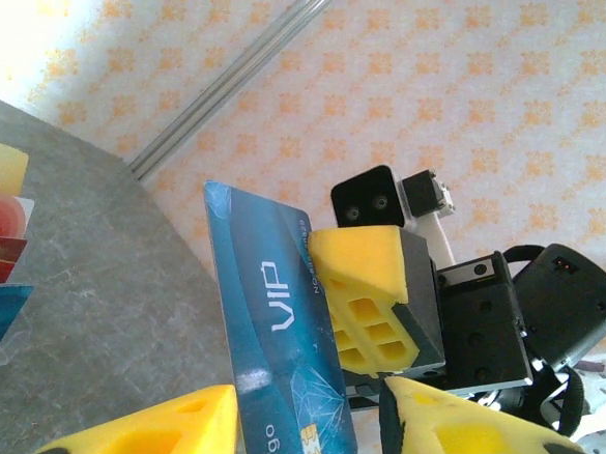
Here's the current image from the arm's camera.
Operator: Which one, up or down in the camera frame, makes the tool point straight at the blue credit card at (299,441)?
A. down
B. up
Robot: A
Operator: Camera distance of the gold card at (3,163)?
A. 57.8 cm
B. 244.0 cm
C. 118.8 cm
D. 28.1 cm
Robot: D
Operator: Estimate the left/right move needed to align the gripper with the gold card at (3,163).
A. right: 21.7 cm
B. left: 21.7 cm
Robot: B
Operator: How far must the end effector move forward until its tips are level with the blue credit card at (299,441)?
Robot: 0.6 cm
